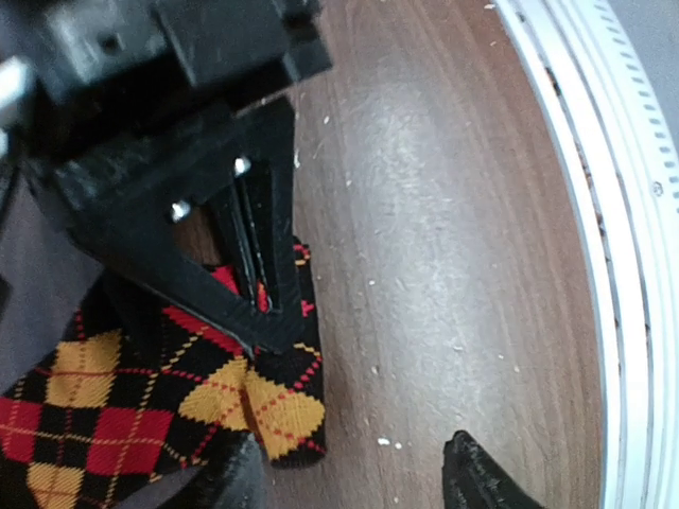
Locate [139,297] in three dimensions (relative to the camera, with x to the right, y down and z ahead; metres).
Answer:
(-0.080, 0.012, 0.120)

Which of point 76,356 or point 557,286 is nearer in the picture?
point 76,356

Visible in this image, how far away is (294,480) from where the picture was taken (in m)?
0.133

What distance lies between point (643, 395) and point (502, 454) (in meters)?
0.110

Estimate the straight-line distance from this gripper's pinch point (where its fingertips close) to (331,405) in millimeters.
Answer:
46

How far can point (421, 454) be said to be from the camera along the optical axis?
0.141 metres

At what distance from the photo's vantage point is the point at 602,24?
0.593ft

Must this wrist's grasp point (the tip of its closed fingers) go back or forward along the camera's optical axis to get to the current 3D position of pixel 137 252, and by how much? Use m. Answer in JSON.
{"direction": "back", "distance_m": 0.027}

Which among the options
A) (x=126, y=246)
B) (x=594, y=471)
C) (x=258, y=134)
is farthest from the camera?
(x=594, y=471)

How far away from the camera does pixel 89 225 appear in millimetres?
57

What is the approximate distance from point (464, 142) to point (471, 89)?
33 mm

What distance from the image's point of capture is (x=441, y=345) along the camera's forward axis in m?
0.147

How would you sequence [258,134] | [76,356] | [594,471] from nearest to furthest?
[258,134], [76,356], [594,471]

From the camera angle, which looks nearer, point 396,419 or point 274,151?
point 274,151

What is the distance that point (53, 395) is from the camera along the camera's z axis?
0.376 feet

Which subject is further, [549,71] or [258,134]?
[549,71]

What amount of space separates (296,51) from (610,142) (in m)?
0.200

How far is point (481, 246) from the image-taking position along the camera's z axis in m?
0.153

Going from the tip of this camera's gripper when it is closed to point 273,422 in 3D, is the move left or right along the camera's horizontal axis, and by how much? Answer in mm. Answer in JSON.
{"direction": "left", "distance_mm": 27}

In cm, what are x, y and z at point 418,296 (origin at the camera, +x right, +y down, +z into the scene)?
(2.9, 1.3, 14.7)

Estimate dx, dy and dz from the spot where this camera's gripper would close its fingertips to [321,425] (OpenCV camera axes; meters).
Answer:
(-0.011, 0.004, 0.026)

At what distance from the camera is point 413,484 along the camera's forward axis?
0.459 feet

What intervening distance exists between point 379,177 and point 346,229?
0.089 ft

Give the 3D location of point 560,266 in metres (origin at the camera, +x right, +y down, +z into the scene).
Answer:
(0.106, 0.001, 0.158)

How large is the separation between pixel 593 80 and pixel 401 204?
167 millimetres

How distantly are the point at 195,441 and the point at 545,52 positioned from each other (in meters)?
0.273

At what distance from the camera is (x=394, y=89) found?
154 millimetres
